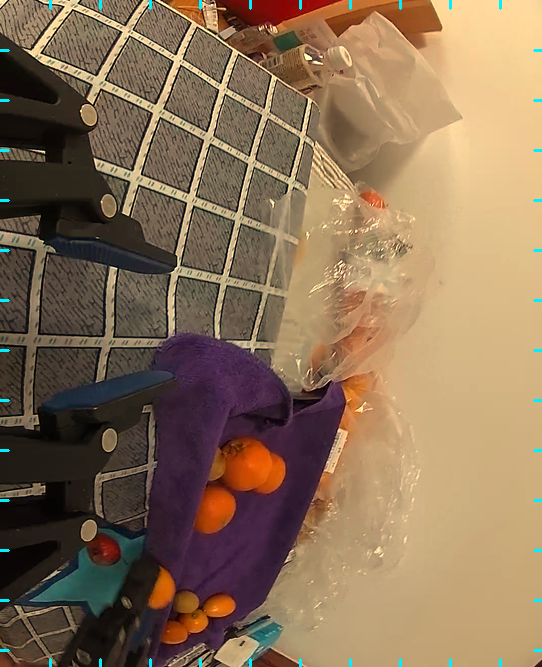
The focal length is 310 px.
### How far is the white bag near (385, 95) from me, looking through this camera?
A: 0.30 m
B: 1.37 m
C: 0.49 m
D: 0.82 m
A

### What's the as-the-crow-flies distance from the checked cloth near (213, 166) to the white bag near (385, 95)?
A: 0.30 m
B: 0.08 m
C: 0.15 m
A

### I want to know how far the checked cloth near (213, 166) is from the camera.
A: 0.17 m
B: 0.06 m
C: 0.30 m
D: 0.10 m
A

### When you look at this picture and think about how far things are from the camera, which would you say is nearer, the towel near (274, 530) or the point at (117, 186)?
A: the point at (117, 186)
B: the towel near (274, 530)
A

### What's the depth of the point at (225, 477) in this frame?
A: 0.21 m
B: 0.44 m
A

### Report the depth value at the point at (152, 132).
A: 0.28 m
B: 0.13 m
B

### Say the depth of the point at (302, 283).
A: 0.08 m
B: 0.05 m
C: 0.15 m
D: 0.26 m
D

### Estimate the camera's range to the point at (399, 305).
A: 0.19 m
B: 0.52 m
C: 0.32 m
C

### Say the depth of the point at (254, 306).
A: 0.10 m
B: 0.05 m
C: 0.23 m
C

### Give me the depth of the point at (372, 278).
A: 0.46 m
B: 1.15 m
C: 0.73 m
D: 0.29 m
D

